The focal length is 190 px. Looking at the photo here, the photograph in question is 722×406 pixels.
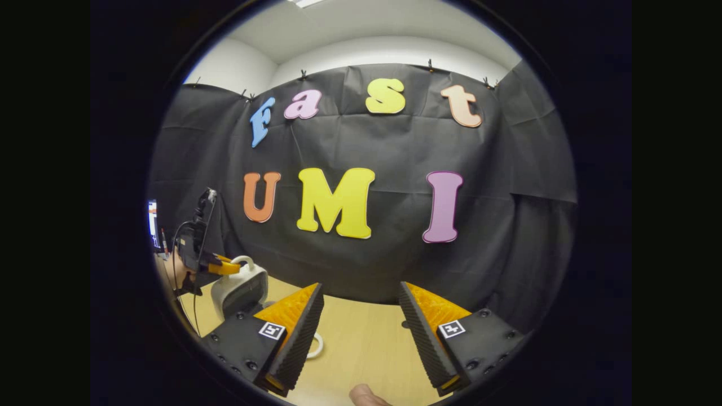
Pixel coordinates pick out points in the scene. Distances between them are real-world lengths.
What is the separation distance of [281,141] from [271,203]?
1.274 feet

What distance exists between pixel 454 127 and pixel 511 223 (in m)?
0.608

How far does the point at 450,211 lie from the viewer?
65.3 centimetres

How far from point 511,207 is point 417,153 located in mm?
572

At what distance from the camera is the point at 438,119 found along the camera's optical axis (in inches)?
27.00

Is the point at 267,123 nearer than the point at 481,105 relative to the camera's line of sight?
No

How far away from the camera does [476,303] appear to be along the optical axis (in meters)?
0.672

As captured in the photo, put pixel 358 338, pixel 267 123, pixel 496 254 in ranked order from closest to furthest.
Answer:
1. pixel 358 338
2. pixel 496 254
3. pixel 267 123

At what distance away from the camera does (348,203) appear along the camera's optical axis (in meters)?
0.702

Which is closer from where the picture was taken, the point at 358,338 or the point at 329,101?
the point at 358,338

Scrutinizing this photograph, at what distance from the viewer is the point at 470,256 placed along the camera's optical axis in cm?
67.0

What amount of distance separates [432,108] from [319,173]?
647mm

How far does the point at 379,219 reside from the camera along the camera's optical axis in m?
0.689

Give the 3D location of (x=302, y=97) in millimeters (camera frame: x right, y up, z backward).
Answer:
(-360, 720, -810)

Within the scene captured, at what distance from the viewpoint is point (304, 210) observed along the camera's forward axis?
743 mm

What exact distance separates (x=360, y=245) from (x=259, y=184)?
2.168 ft

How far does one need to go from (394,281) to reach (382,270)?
3.41 inches

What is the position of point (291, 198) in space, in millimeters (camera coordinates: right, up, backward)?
(-340, 40, -787)

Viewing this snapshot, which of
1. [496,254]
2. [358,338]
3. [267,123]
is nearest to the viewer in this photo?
[358,338]

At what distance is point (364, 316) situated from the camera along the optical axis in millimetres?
631

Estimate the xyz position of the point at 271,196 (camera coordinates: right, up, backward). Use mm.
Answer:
(-472, 57, -823)

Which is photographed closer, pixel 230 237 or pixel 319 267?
pixel 319 267

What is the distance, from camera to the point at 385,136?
710 millimetres
